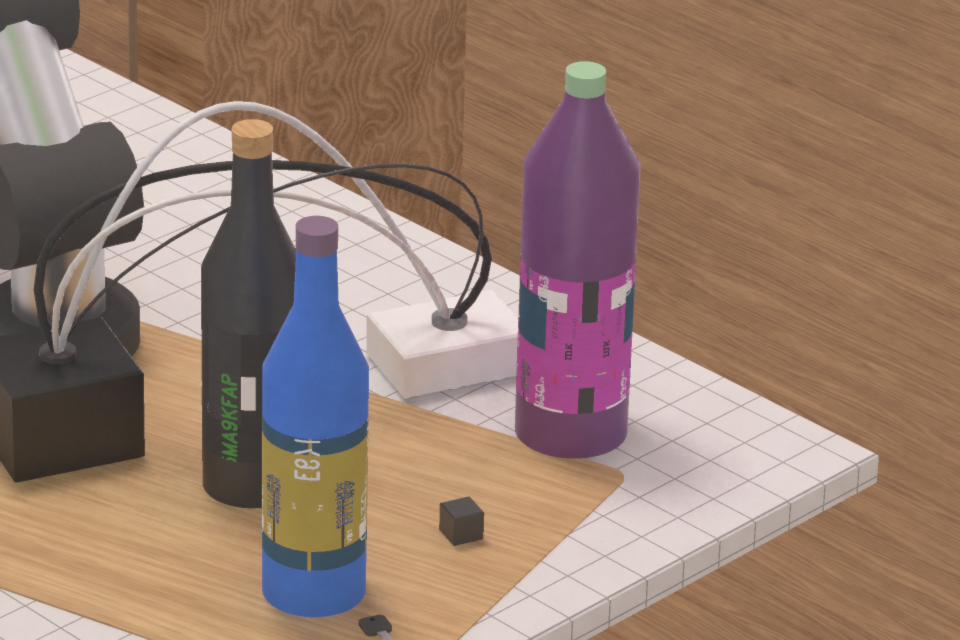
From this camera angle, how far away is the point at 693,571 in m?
3.246

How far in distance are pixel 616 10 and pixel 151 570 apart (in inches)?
115.45

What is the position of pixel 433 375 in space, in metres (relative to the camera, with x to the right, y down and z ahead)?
(-0.037, 0.044, 3.419)

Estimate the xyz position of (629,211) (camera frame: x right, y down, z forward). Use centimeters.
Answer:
(11.2, -8.1, 326.4)

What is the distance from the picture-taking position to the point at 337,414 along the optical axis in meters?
3.066

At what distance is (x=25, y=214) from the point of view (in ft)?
11.004

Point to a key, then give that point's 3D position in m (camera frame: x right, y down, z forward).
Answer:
(376, 626), at (-0.075, 0.221, 3.131)

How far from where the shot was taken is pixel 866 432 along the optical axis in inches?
198.61

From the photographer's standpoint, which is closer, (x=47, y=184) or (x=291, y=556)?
(x=291, y=556)

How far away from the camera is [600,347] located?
330.4cm

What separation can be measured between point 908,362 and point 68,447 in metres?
2.064

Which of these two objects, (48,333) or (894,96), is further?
(894,96)

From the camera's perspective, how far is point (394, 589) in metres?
3.180

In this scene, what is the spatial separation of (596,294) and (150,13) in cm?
122.6

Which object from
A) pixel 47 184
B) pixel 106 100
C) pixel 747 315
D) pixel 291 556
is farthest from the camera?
pixel 747 315

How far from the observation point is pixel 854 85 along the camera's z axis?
19.166 ft

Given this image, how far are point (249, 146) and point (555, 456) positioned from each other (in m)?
0.380

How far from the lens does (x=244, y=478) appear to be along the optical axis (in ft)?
10.696
